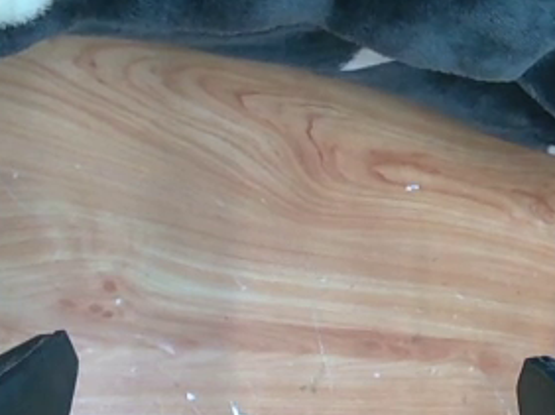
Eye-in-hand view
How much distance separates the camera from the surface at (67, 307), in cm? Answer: From where the picture was taken, the surface at (67, 307) is about 30.1 cm away.
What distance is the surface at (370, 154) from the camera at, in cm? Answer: Looking through the camera, the surface at (370, 154) is about 40.4 cm away.
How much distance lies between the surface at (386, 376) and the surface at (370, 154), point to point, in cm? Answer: The surface at (386, 376) and the surface at (370, 154) sit about 11.5 cm from each other.
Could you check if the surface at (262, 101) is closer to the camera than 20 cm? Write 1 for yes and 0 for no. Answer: 0
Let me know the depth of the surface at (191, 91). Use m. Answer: The surface at (191, 91) has a depth from the camera of 0.350 m.
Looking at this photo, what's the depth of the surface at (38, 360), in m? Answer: The depth of the surface at (38, 360) is 0.130 m.
